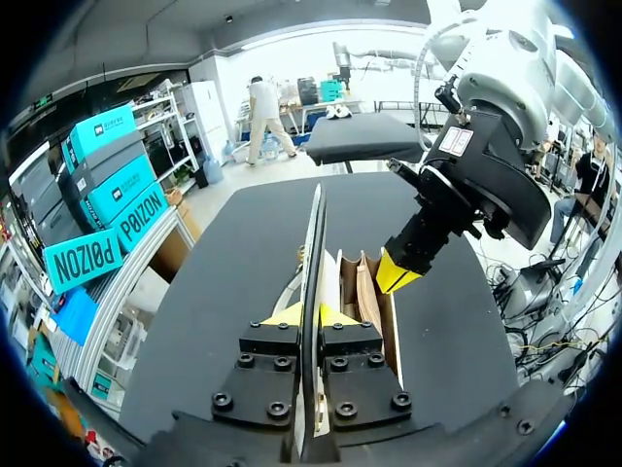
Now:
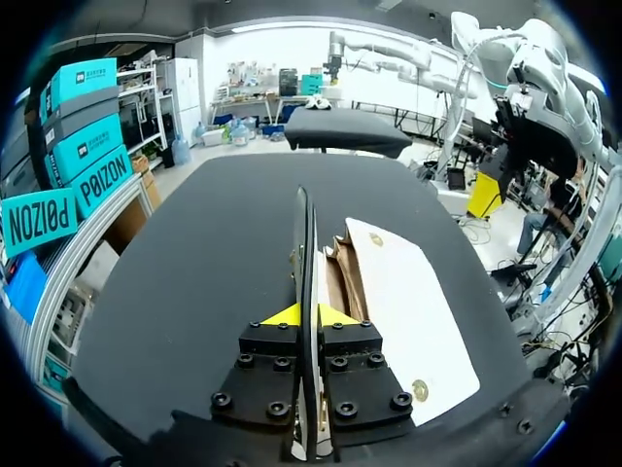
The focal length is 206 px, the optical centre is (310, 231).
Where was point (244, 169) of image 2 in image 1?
[269, 200]
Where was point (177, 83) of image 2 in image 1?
[198, 106]
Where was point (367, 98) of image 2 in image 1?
[388, 98]
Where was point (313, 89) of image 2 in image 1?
[333, 95]
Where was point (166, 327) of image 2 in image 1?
[210, 345]
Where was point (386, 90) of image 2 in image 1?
[404, 87]
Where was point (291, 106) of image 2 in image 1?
[315, 114]
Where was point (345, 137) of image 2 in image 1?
[366, 149]
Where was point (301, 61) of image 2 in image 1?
[316, 68]
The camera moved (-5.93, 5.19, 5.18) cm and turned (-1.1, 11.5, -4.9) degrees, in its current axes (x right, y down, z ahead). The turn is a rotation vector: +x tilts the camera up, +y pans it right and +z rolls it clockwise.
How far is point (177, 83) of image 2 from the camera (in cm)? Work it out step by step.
Same point in image 1: (198, 106)
Lens distortion: too large to triangulate
Estimated depth ≈ 230.9 cm
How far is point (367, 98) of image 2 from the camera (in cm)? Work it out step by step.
Same point in image 1: (388, 98)
Lens distortion: too large to triangulate
Estimated depth ≈ 379.5 cm
